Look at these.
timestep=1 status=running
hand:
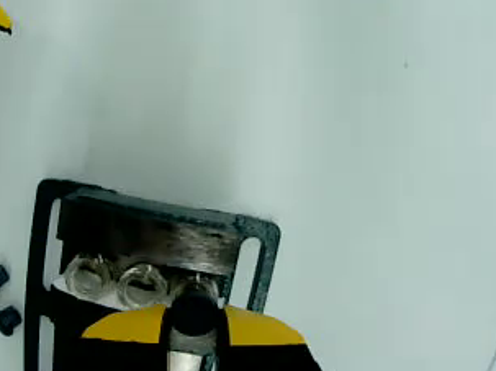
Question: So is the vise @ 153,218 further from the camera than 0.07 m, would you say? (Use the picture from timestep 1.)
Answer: yep

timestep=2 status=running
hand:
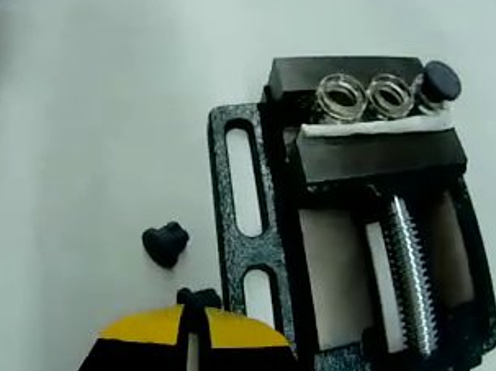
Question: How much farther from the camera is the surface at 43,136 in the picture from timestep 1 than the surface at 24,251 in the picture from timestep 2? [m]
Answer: 0.031 m

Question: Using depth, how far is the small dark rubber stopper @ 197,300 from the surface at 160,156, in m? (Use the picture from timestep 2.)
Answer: 0.074 m

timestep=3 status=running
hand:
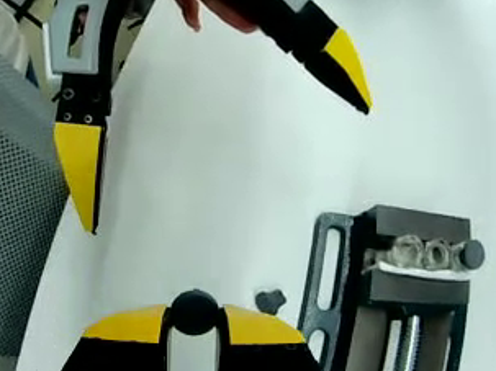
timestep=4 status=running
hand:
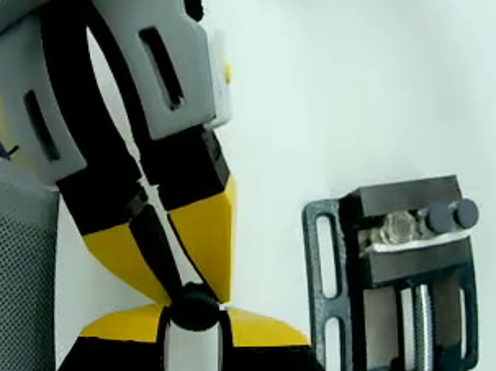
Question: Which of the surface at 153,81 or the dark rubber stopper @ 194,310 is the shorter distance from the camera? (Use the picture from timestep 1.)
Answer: the dark rubber stopper @ 194,310

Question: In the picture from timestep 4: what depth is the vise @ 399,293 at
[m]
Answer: 0.209 m

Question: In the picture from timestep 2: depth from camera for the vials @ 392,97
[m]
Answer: 0.134 m

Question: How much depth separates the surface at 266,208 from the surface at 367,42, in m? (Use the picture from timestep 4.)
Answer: 0.051 m

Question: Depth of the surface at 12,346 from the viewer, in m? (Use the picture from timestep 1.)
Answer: 0.171 m

